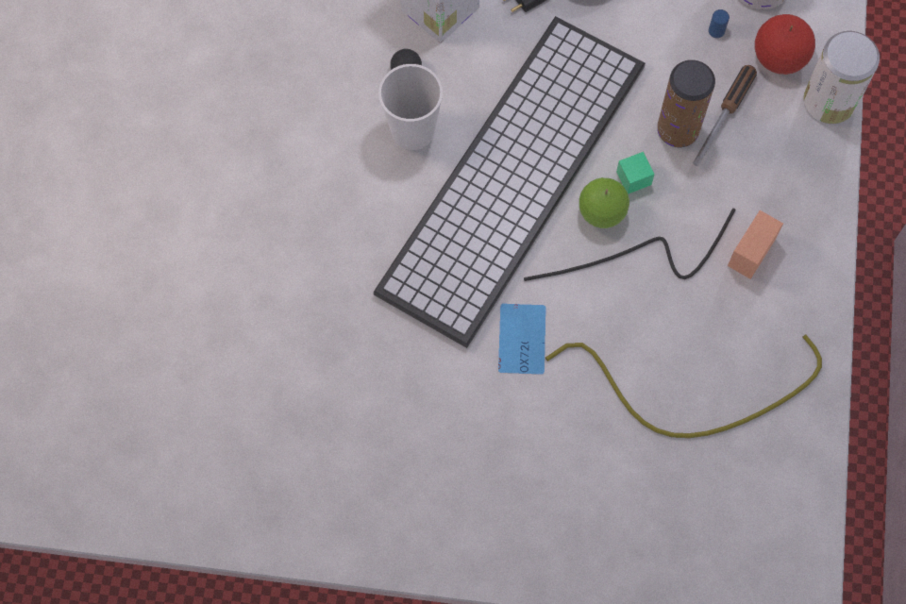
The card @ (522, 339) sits 1.86 meters from the camera.
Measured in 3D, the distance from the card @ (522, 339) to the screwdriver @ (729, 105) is 0.39 meters.
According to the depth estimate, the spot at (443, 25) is 1.96 meters from the camera.
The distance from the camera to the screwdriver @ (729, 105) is 1.95 meters.
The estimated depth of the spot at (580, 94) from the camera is 1.96 meters.
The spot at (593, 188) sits 1.87 meters from the camera.
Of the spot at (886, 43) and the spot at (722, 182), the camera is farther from the spot at (886, 43).
